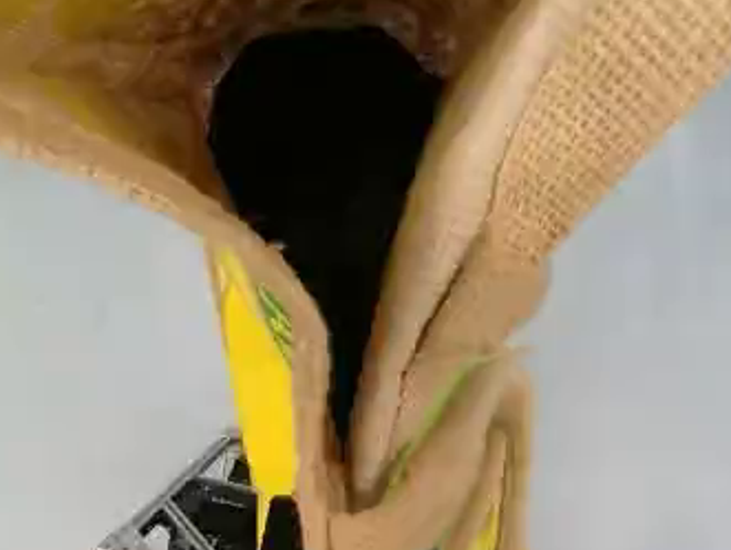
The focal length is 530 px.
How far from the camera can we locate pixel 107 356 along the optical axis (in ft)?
3.708

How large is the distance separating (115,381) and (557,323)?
94.6 centimetres

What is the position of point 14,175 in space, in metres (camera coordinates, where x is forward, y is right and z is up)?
(1.141, -0.731, 0.202)

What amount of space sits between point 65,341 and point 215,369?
1.124 feet

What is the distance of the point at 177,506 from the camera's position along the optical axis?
0.645 meters

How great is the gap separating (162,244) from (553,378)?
0.853m

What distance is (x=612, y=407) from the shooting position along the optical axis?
1.061m

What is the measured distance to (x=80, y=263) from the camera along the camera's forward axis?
1.136 m

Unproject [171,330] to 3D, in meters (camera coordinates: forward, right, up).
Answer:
(1.123, -0.416, -0.119)

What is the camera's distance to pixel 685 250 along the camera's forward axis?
1058 millimetres

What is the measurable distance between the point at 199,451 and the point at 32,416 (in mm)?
398

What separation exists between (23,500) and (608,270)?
1385 millimetres

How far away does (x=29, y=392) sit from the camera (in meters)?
1.138

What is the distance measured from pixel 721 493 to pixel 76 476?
141.2 centimetres

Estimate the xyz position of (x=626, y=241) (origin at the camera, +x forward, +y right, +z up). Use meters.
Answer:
(1.066, 0.500, 0.057)

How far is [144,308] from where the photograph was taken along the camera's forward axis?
112.7 centimetres

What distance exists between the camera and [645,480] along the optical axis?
1.052 meters

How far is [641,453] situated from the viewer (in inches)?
41.49
